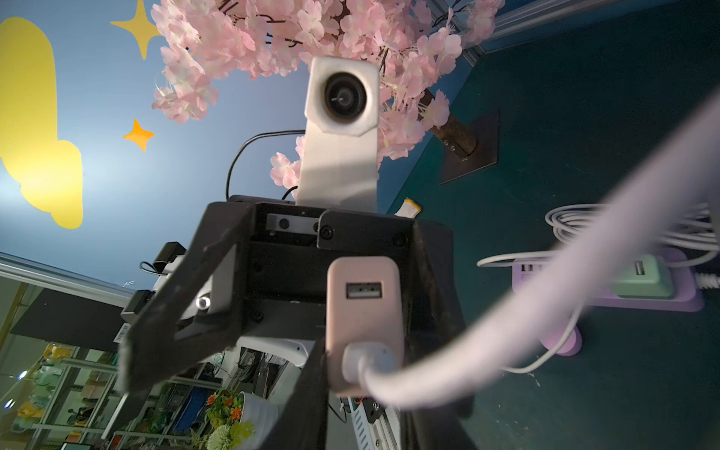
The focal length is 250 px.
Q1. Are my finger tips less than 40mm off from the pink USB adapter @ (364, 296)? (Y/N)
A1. Y.

